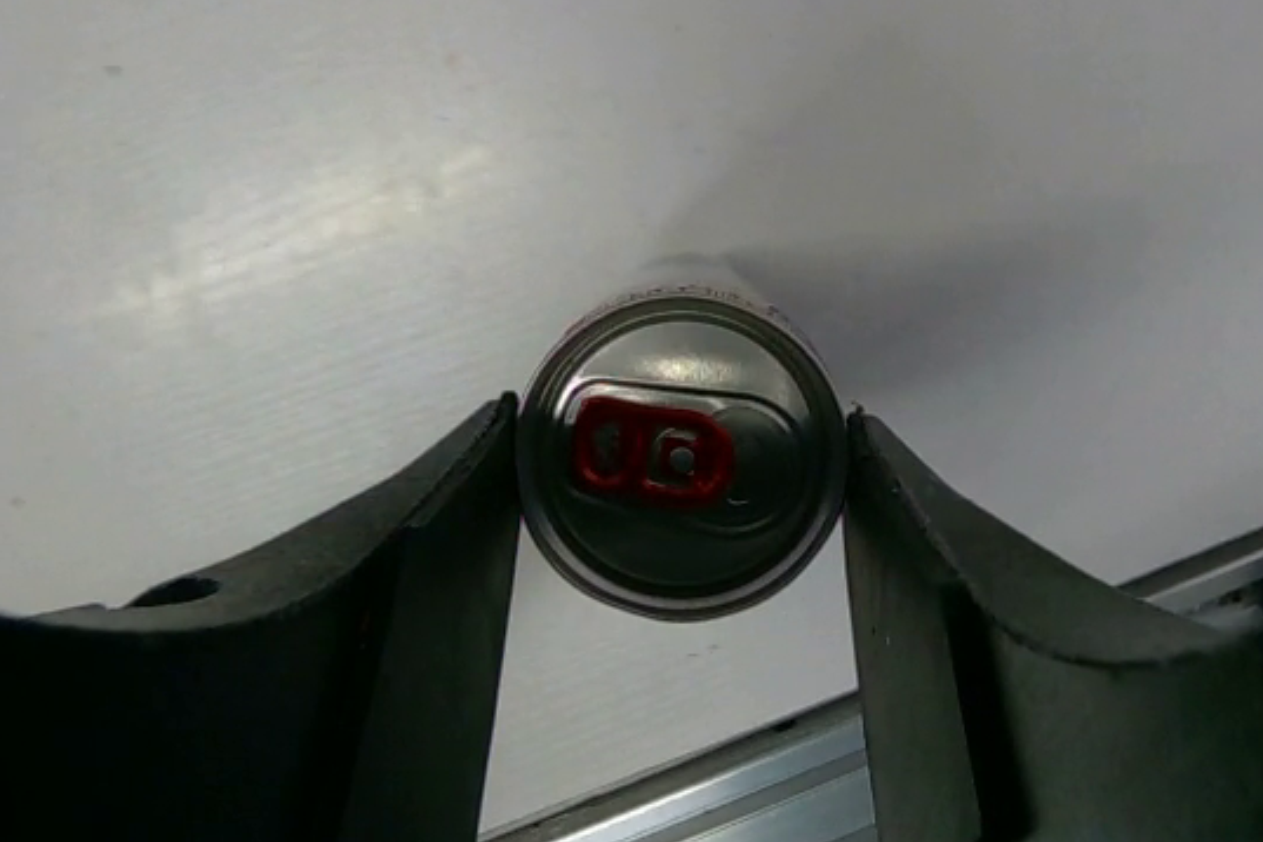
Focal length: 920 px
(1) How far does the can lie from the point of view of this shot? Report lengths in millimeters. No need to be exact. Reply in plain English.
Solution: The camera is 139 millimeters from the can.
(2) Width of the can please. Report lengths in millimeters. No need to be exact. Reply in plain English.
Solution: Just about 51 millimeters.
